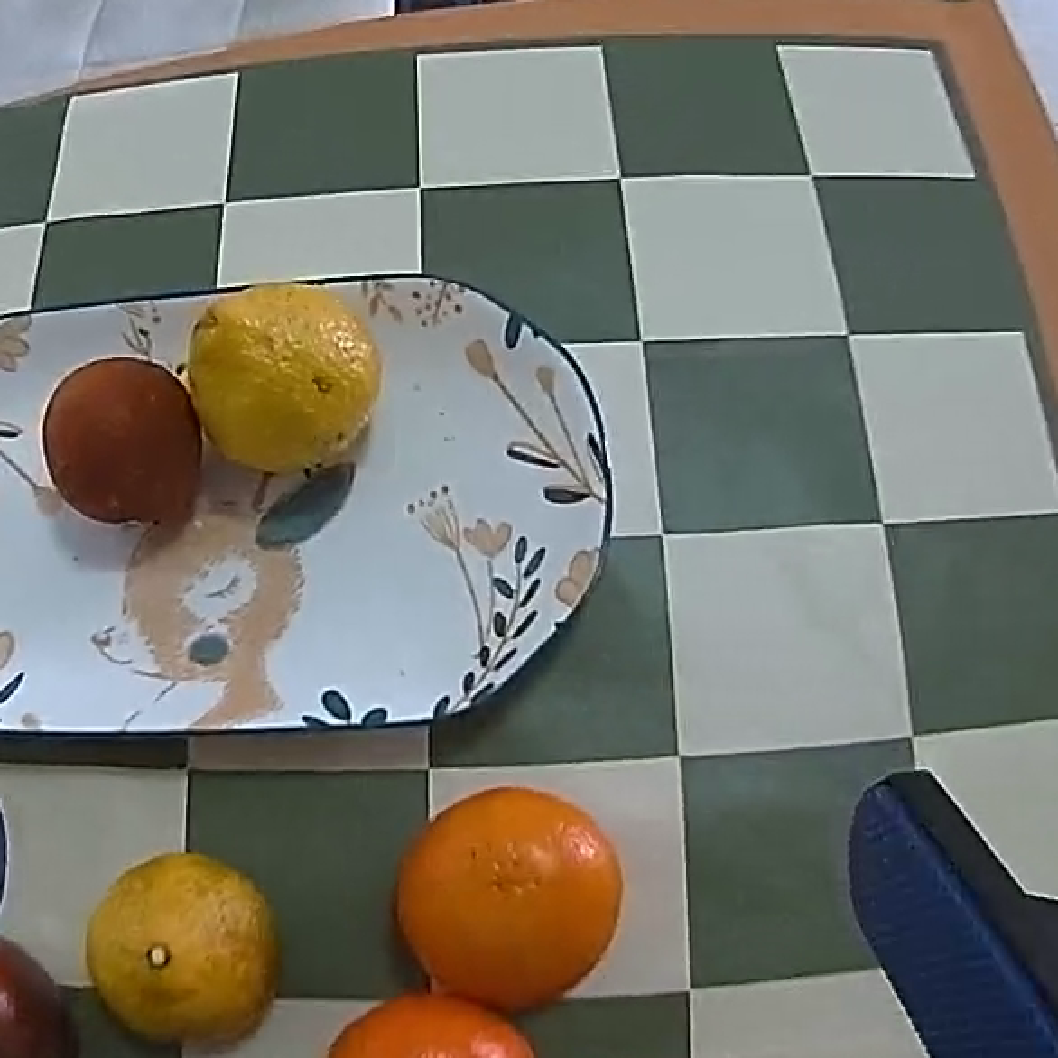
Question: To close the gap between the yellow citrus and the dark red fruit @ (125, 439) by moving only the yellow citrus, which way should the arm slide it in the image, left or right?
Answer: left

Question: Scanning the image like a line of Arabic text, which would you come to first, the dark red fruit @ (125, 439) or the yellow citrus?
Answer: the yellow citrus

